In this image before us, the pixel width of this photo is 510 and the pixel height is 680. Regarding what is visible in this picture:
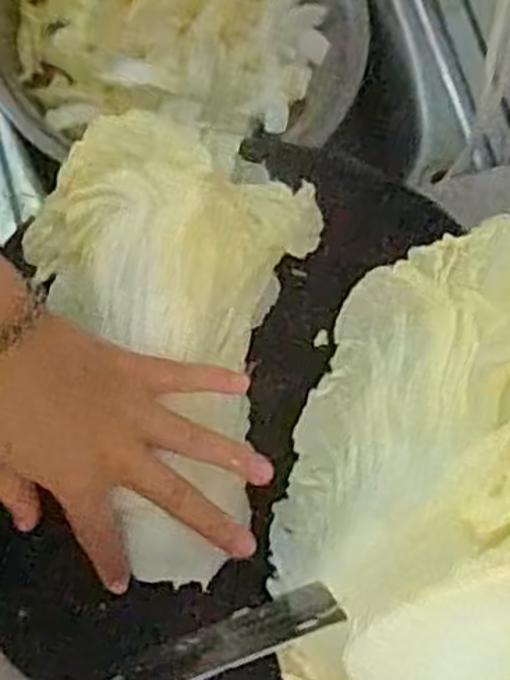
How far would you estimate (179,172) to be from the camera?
44.3 cm

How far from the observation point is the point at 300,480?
0.47 m

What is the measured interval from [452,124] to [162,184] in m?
0.30

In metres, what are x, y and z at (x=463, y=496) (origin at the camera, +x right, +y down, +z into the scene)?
(0.100, 0.076, 0.443)

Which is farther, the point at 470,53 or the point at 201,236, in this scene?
the point at 470,53

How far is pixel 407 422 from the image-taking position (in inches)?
18.89

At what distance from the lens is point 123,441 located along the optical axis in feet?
1.34

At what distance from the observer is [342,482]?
1.535ft

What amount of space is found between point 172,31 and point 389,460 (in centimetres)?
41.0

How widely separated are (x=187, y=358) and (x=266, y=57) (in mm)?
387

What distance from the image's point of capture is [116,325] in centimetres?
43.2

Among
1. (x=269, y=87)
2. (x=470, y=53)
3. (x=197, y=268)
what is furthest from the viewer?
(x=269, y=87)

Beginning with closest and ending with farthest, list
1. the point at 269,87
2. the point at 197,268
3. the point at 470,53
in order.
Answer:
the point at 197,268, the point at 470,53, the point at 269,87

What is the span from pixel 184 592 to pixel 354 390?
13.6 centimetres

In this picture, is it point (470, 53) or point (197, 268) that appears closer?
point (197, 268)

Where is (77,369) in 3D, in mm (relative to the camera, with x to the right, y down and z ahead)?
(-81, 14, 406)

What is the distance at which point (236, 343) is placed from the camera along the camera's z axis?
0.46m

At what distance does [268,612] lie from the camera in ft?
1.45

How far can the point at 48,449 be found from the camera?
398 mm

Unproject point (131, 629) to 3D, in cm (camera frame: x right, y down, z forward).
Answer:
(-6.3, 14.7, 44.9)

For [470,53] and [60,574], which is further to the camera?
[470,53]

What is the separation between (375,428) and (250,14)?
1.350ft

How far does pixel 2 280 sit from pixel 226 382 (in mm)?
118
